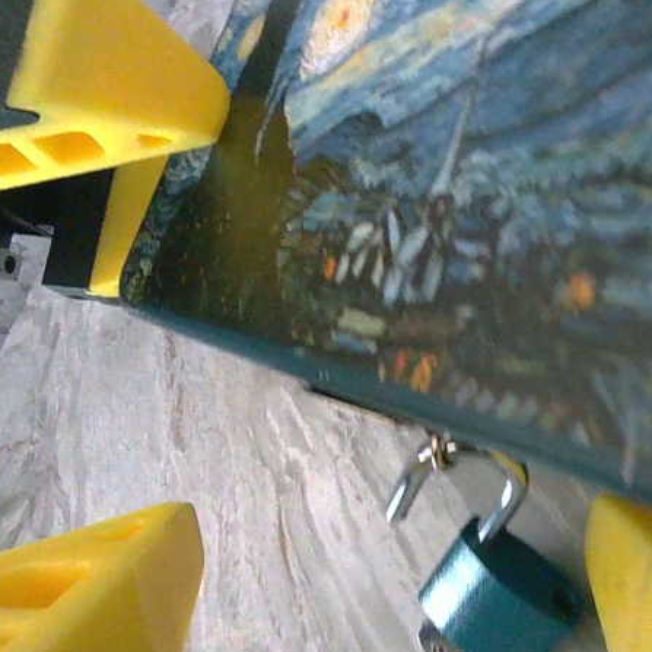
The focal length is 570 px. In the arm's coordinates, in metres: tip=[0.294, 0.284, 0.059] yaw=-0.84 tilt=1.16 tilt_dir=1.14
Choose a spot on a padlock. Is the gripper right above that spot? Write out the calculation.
Padlock: at (496, 601)
Going straight down, the gripper lands at: (474, 543)
Gap right in the picture ≈ 0.003 m
Gap up in the picture ≈ -0.010 m
Picture right, in the arm's axes = (cos(yaw), sin(yaw)) = (cos(-0.84), sin(-0.84)) = (0.667, -0.745)
Picture up, in the arm's axes = (-sin(yaw), cos(yaw)) = (0.745, 0.667)
Move = gap right × picture right + gap up × picture up = 0.003 × (0.667, -0.745) + (-0.010) × (0.745, 0.667) = (-0.005, -0.009) m
Goal = tip + move = (0.294, 0.284) + (-0.005, -0.009) = (0.289, 0.275) m
Length of the move = √((-0.005)² + (-0.009)²) = 0.010 m
Lined up (within 0.02 m)? 0.010 < 0.02, so yes
